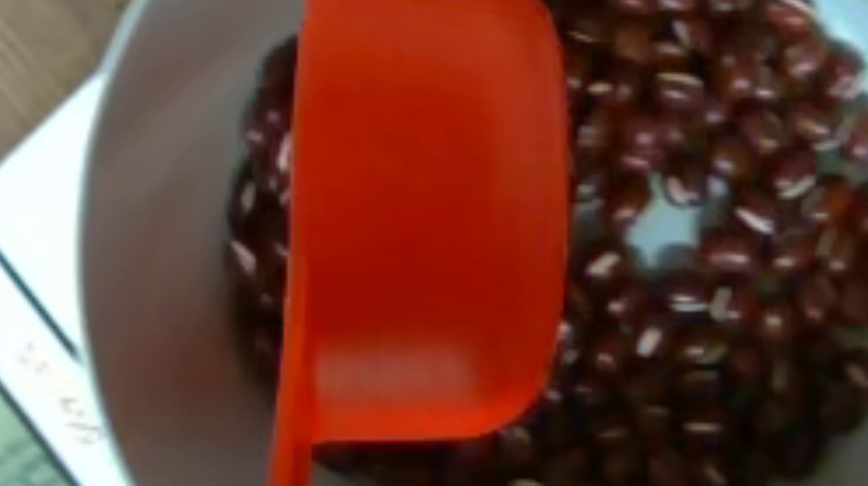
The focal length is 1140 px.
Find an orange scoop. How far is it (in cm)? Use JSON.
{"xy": [432, 96], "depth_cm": 12.0}
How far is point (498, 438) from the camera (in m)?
0.161
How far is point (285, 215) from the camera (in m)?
0.164
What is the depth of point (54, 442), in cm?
21.1
